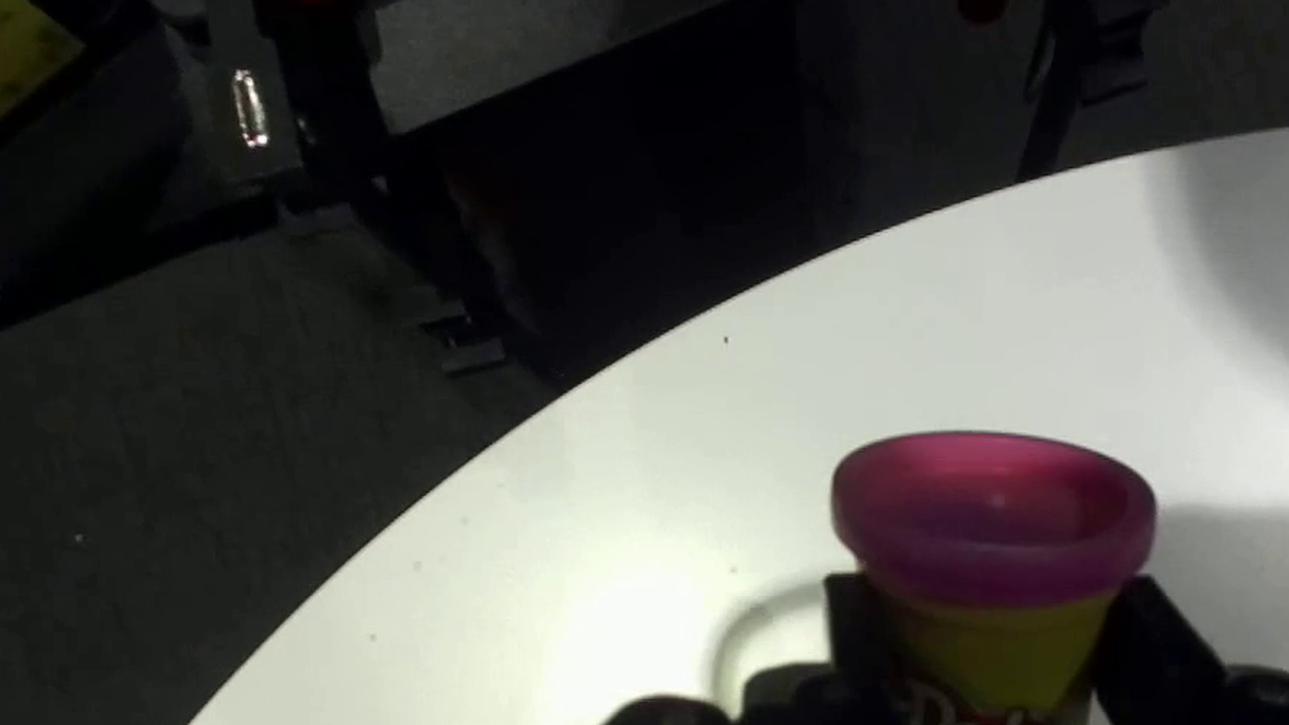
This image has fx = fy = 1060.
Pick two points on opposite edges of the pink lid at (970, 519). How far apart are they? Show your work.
True span ~ 4.8 cm
Edge pixels: (834, 519), (1154, 519)
Span in pixels = 1154 - 834 = 320 px
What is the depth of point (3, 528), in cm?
113.6
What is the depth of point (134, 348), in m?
1.15
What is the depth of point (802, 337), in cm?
31.7
